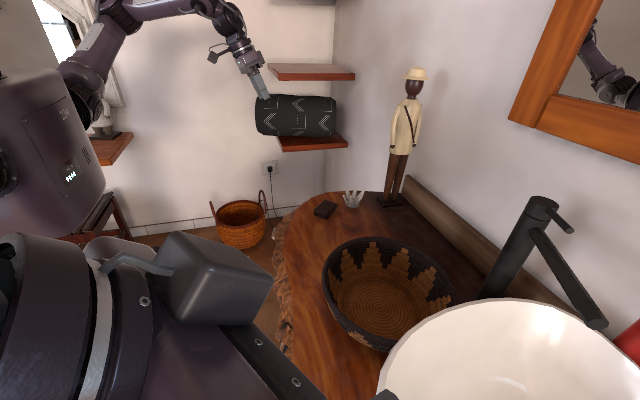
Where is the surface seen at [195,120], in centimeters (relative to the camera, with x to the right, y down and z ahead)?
(-79.9, -51.0, 173.4)

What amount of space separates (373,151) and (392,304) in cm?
87.5

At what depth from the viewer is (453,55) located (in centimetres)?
82.1

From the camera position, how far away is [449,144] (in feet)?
2.889

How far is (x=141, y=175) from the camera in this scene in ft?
5.963

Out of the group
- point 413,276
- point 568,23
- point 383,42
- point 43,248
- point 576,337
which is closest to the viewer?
point 43,248

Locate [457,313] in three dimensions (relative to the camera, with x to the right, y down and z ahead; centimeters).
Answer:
(24.7, 20.4, 48.5)

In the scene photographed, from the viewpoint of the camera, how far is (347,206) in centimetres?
105.9

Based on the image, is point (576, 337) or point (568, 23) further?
point (568, 23)

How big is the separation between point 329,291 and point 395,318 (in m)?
0.178

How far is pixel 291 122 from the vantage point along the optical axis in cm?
159.0

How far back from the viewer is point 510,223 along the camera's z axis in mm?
709

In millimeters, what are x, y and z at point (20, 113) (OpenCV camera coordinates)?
(-480, -139, 433)

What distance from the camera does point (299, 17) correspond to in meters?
1.600

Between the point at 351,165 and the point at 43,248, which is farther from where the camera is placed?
the point at 351,165

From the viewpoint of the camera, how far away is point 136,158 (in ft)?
5.749

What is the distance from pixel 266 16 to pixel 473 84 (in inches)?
51.23

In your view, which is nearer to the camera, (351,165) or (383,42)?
(383,42)

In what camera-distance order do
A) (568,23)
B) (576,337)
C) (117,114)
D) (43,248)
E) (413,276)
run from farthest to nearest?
(117,114)
(413,276)
(568,23)
(576,337)
(43,248)

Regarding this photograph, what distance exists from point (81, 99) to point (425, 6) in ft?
3.400

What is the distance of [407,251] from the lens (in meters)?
0.719

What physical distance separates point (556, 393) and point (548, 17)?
2.407 ft

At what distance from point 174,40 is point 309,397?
1868 millimetres
